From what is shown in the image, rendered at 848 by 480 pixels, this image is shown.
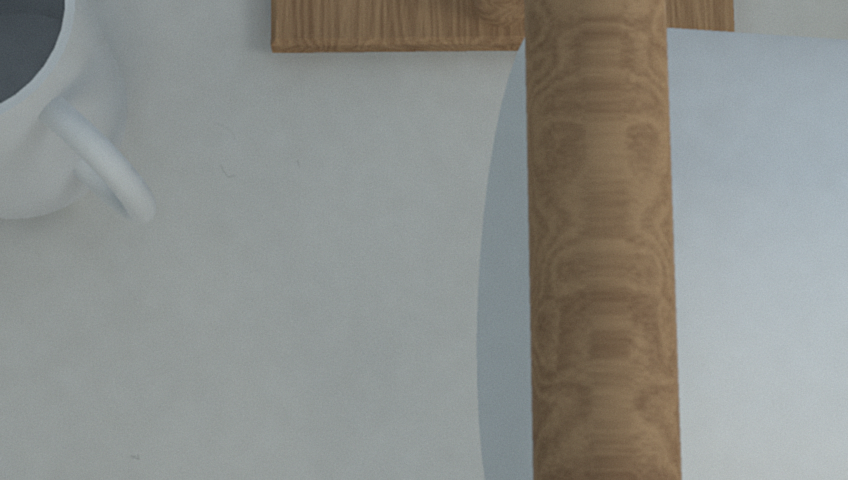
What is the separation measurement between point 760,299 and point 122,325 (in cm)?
45.2

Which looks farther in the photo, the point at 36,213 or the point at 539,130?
the point at 36,213

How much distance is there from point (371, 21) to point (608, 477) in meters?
0.49

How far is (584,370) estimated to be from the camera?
11.35 inches

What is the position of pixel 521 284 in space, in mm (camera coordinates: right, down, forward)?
(16, 7, 373)

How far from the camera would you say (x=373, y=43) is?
30.14 inches

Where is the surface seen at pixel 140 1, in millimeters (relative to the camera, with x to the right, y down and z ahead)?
(-100, -84, 781)

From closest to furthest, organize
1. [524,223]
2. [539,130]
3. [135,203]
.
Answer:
[539,130] < [524,223] < [135,203]

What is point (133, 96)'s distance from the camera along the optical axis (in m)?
0.77

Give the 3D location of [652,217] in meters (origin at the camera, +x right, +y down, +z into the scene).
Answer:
(0.030, -0.003, 0.294)

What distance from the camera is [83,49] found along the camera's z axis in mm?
681

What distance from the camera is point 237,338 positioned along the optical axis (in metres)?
0.75

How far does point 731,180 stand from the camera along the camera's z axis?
0.33 meters

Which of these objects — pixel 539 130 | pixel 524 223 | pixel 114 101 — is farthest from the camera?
pixel 114 101

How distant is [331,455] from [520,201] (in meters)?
0.38

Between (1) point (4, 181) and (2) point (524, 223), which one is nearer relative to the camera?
(2) point (524, 223)

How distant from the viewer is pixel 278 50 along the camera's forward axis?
0.77 m

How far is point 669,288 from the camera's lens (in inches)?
11.62

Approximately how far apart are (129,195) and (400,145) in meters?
0.12

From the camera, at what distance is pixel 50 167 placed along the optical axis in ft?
2.36

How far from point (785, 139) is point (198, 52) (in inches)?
18.17

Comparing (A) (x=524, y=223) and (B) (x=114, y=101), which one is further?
(B) (x=114, y=101)
